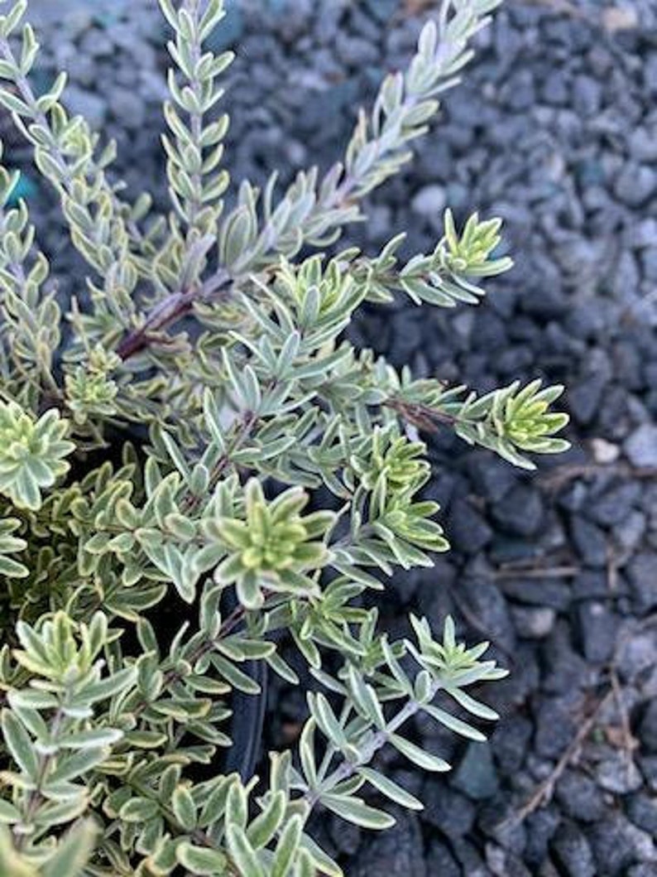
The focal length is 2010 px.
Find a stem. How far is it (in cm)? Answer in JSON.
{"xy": [40, 779], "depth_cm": 43.1}
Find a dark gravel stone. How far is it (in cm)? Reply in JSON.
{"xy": [489, 610], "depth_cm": 65.8}
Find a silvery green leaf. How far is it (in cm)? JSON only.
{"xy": [357, 811], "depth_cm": 46.9}
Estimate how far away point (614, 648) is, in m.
0.653
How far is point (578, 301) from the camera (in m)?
0.748
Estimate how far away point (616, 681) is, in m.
0.646
